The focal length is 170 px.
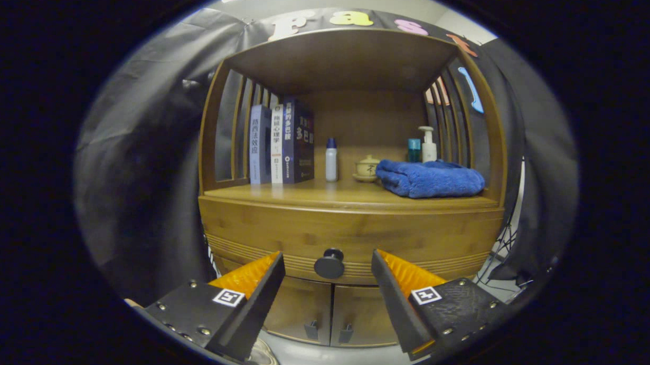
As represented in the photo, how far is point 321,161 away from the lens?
590 millimetres

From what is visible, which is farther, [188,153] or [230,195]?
[188,153]

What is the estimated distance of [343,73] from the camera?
0.415m

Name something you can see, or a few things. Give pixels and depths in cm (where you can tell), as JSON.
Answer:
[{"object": "blue towel", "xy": [431, 178], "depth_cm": 21.8}, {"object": "drawer", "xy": [352, 230], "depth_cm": 21.4}, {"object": "countertop", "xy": [305, 194]}, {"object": "cup", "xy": [366, 168], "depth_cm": 43.9}]

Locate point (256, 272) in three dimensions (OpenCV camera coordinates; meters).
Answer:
(-0.051, 0.074, 0.102)

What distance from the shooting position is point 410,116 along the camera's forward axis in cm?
50.5

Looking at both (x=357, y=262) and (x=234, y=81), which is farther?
(x=234, y=81)

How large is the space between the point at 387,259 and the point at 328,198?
140mm

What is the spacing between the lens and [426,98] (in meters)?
0.455

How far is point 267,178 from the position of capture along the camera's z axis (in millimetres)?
460

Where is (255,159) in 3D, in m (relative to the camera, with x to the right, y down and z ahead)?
(-0.182, -0.072, 0.428)

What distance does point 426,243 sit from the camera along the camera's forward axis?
195 mm

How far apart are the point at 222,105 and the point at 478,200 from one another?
0.866 m

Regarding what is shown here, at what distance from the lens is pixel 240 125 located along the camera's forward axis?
0.408 metres

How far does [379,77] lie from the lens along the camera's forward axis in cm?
42.2

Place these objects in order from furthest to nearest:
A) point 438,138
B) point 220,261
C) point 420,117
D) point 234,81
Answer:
1. point 234,81
2. point 420,117
3. point 438,138
4. point 220,261

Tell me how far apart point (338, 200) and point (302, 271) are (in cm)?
14.2

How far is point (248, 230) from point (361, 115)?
0.520 m
